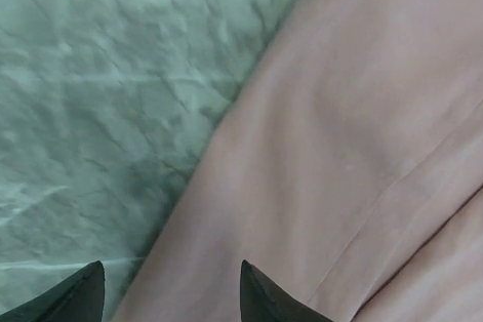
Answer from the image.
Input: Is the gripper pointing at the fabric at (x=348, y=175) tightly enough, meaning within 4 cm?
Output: no
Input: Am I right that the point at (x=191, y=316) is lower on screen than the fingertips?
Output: yes
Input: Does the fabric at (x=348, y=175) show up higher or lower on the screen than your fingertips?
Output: higher
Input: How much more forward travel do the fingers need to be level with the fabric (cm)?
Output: 4.8
